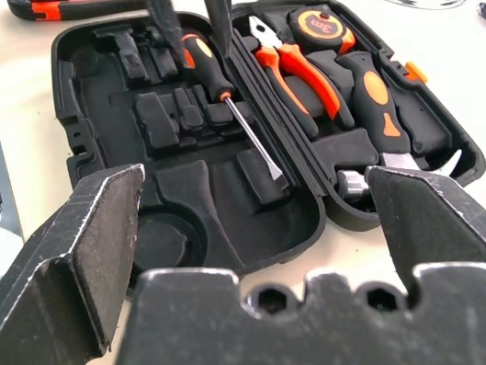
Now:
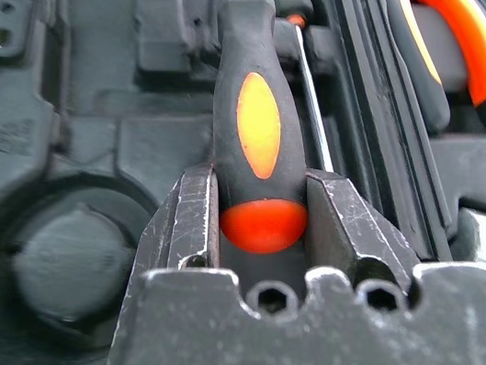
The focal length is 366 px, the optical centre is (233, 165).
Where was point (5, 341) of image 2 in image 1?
hidden
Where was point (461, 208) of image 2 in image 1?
[337, 170]
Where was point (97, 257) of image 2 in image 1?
[169, 242]
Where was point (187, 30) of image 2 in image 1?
[172, 121]
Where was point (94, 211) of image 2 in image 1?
[158, 222]
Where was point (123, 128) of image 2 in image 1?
[158, 178]
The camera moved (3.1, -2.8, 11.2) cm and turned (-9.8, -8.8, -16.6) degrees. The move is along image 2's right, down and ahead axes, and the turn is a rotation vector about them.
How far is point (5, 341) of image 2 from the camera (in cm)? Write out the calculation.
In image 1: hidden, so can't triangulate
Estimated depth ≈ 9.6 cm
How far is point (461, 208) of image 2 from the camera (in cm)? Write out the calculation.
In image 1: (337, 170)
Lens distortion: small
Without the rotation = (337, 170) rotated by (9.8, 8.8, 16.6) degrees = (404, 146)
Shift in y = 146 - 208 = -62 px
Pixels from centre = 146 - 165 = -19 px
Depth = (focal length × move down - pixels from centre × move ahead) / shift = (366 × (-2.8) - (-19) × 11.2) / (-62) = (-1024.8 - (-212.8)) / (-62) = -812 / (-62) = 13.1 cm
